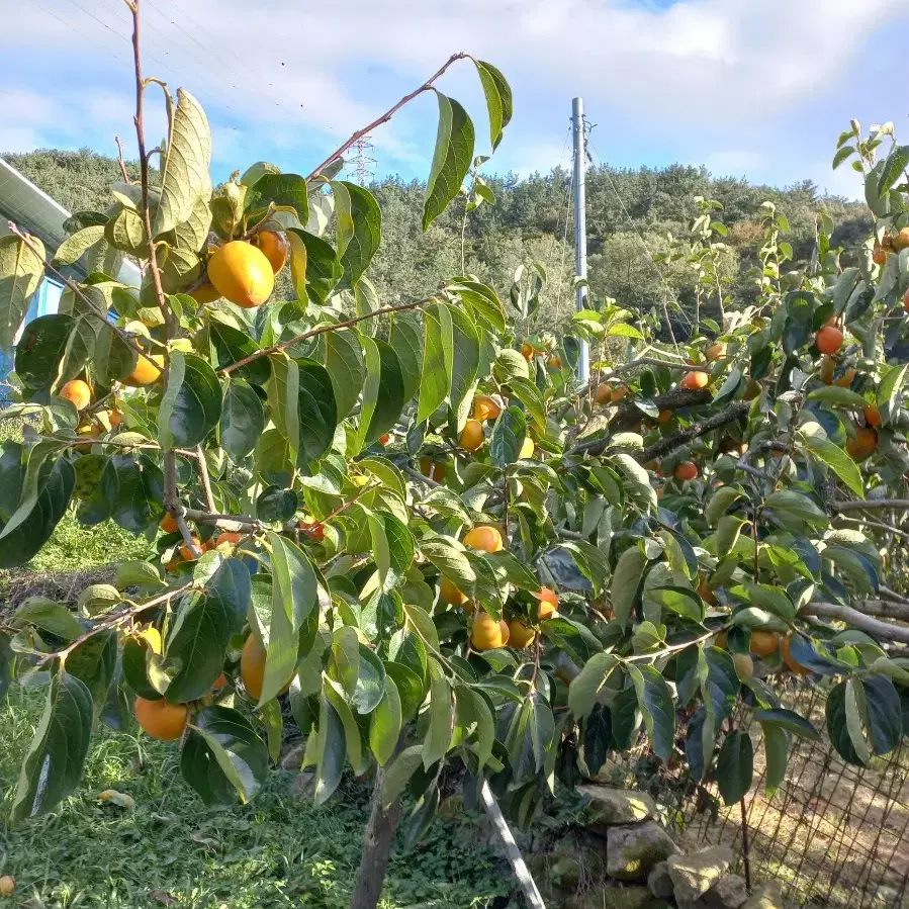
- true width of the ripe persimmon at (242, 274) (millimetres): 60
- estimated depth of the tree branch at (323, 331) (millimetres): 1270
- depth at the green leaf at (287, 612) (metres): 1.179
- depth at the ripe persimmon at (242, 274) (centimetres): 123.9
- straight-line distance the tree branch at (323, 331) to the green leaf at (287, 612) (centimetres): 28.9
